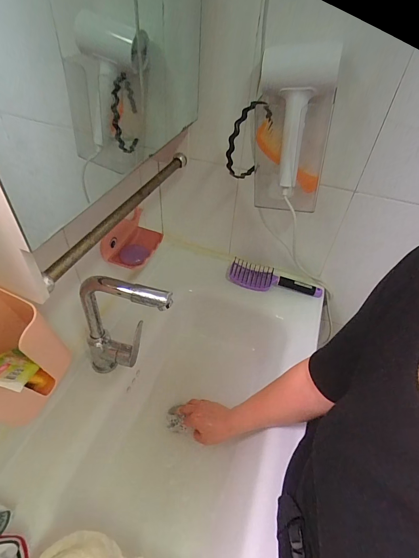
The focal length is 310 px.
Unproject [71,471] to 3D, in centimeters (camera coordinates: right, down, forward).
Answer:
(-23.7, 33.0, 52.6)

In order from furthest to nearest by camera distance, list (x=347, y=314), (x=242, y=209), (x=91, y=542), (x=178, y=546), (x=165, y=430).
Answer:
(x=347, y=314) > (x=242, y=209) > (x=165, y=430) > (x=178, y=546) > (x=91, y=542)

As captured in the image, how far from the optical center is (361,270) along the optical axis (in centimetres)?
79.1

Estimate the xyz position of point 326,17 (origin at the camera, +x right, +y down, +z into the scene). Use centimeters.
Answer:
(16.0, -35.8, 42.1)

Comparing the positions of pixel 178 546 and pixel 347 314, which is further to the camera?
pixel 347 314

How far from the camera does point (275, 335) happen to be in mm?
788

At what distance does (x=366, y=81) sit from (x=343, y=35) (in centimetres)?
8.0

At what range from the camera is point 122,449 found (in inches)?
22.96

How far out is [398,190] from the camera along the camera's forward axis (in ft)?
2.000

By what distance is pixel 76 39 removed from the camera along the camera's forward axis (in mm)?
577

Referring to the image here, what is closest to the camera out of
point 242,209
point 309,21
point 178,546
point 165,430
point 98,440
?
point 309,21

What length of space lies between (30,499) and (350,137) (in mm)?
808

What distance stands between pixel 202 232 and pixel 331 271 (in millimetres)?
360

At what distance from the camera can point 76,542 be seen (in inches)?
14.52

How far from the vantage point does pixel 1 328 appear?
427 mm

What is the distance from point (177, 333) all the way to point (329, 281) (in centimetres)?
42.4

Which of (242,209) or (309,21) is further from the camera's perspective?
(242,209)

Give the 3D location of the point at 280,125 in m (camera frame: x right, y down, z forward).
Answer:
(0.132, -0.283, 0.566)

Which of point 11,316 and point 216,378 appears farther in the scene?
point 216,378

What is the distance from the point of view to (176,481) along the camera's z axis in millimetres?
578

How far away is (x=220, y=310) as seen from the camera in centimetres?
80.1

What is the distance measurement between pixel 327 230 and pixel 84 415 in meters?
0.649

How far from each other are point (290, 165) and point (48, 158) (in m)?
0.698
